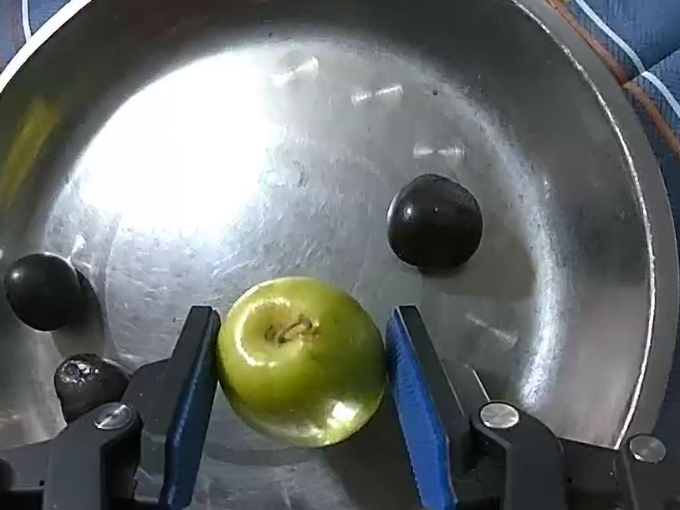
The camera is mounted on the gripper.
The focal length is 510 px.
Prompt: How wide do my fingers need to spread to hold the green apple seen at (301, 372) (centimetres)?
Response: 3.6 centimetres

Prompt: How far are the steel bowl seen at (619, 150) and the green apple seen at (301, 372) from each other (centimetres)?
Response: 9.7 centimetres

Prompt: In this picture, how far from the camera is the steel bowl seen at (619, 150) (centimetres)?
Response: 11.5 centimetres

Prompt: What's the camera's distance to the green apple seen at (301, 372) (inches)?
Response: 3.8 inches

